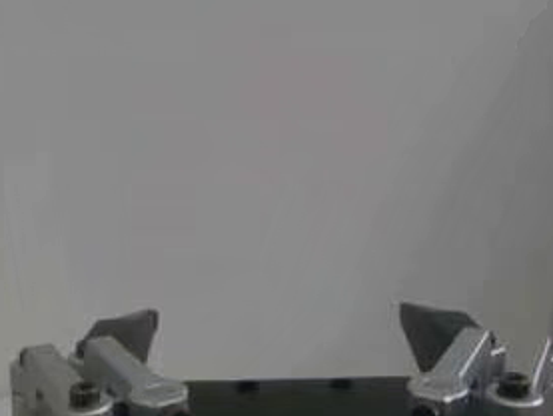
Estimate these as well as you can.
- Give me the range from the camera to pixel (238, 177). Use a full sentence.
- The distance from the camera to pixel (238, 177) comes out to 59.6 cm.
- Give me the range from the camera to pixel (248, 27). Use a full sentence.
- The distance from the camera to pixel (248, 27) comes out to 58.9 cm.
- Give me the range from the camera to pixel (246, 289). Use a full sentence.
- The distance from the camera to pixel (246, 289) comes out to 60.4 cm.
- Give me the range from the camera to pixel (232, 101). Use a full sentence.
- The distance from the camera to pixel (232, 101) comes out to 59.0 cm.
